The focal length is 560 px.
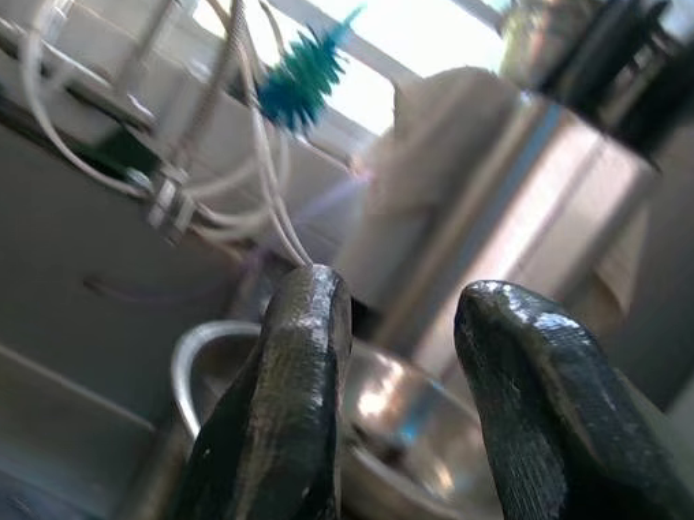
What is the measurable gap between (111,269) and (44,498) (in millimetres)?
422

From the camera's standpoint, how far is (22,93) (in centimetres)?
54.4

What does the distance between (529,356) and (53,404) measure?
566mm

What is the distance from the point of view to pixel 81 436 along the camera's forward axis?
20.04 inches

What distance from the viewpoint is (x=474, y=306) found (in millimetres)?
94

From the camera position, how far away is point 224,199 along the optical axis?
0.572 metres

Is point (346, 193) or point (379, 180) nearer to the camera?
point (379, 180)

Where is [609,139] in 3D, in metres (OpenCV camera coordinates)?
(0.171, -0.078, 0.367)

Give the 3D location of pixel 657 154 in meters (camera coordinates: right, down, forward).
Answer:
(0.212, -0.072, 0.387)

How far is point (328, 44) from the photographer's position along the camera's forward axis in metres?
0.454

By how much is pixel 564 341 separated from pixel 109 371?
57.0 centimetres

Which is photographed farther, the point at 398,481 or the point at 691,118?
the point at 691,118

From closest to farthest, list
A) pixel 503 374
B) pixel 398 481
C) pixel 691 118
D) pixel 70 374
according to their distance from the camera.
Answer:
pixel 503 374, pixel 398 481, pixel 691 118, pixel 70 374

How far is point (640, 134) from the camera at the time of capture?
0.391 metres

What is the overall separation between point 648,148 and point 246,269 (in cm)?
34.2

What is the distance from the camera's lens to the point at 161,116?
55.0 cm

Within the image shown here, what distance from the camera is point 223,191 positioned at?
56.7 centimetres

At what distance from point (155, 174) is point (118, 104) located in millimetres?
153

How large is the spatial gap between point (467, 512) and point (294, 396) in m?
0.188

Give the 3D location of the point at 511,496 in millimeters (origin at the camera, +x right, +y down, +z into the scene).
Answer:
(22, 32, 74)

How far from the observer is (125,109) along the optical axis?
1.739 ft

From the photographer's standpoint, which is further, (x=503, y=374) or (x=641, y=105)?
(x=641, y=105)

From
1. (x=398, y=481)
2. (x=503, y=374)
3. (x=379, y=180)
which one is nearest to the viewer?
(x=503, y=374)
